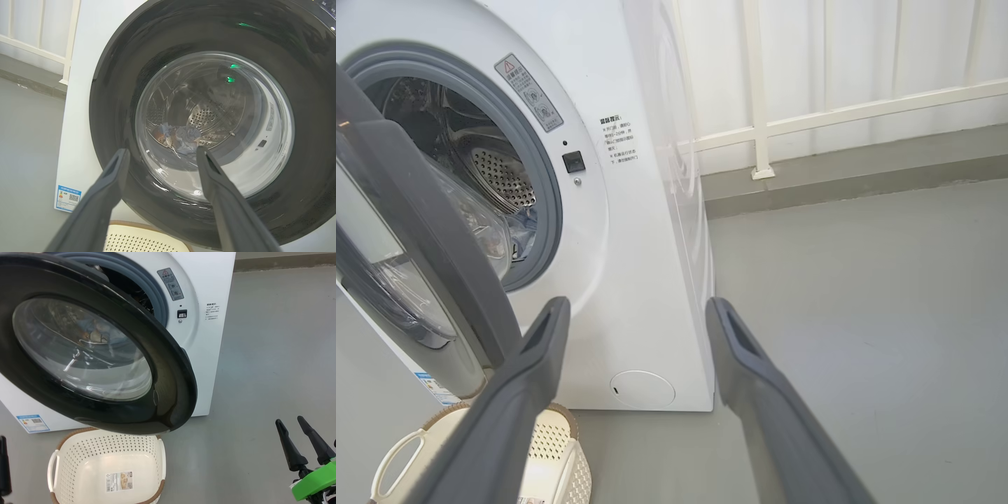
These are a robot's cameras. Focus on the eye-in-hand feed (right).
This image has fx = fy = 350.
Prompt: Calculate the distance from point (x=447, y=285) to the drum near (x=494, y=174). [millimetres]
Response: The distance is about 573 mm.

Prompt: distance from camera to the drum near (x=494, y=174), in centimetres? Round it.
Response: Its depth is about 68 cm.

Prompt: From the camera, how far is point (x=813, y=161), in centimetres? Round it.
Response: About 119 cm.

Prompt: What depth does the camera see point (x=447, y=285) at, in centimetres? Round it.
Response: Somewhere near 19 cm.

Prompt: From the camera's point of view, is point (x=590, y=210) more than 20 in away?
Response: nope

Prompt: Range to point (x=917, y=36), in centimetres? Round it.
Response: Its depth is about 96 cm.

